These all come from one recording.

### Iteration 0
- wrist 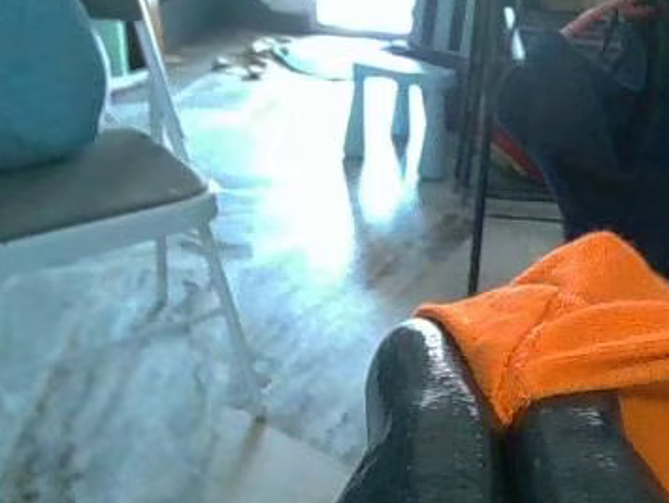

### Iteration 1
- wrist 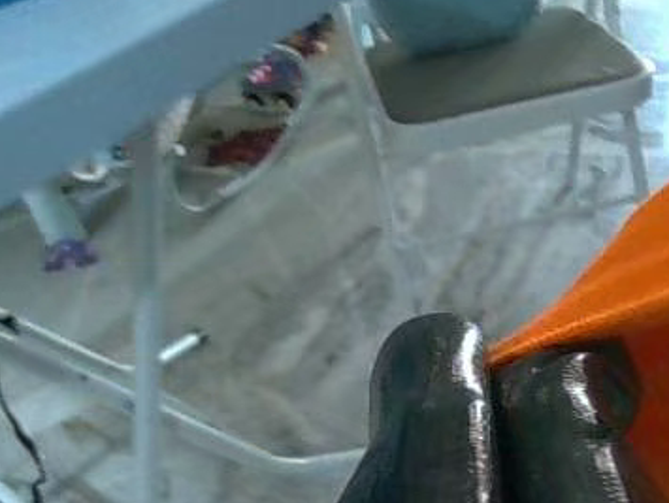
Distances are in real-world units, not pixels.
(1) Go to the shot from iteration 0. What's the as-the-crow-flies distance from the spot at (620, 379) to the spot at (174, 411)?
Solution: Around 124.6 centimetres
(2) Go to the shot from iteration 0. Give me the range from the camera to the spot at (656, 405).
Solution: Around 8.3 centimetres
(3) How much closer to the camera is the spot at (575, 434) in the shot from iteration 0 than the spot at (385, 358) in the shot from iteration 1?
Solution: 2.3 centimetres
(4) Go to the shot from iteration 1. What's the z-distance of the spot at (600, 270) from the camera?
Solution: Around 10.1 centimetres
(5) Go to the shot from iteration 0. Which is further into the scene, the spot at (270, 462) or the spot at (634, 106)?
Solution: The spot at (270, 462)
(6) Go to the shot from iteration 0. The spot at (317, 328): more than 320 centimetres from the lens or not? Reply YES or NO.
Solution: NO
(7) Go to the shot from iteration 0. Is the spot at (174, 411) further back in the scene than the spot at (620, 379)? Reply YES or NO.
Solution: YES
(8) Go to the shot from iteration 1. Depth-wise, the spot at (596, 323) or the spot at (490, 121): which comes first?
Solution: The spot at (596, 323)
